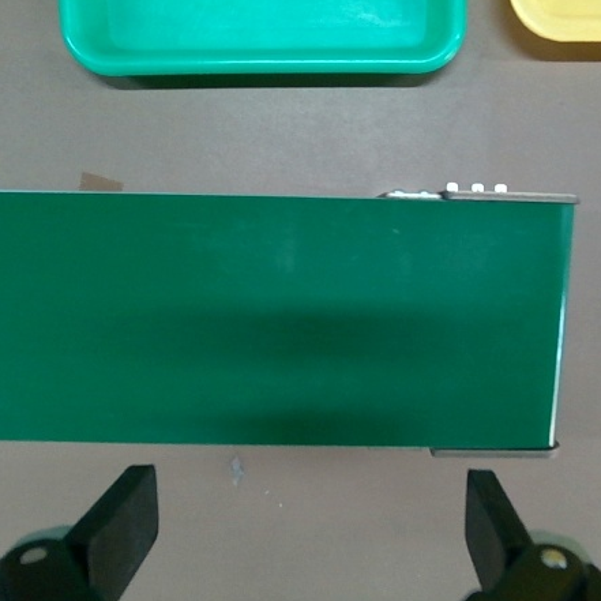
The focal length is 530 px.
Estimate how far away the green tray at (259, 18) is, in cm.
33.1
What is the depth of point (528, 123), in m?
0.361
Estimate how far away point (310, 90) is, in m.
0.356
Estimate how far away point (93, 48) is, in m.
0.332
